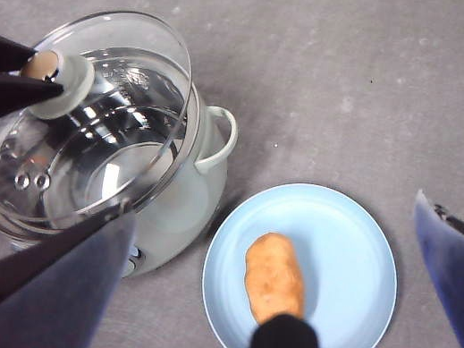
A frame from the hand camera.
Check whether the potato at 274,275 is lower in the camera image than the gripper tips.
yes
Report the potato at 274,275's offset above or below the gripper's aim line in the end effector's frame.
down by 7.7in
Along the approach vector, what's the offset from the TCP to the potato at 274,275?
roughly 7.8in
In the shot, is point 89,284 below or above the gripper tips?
below
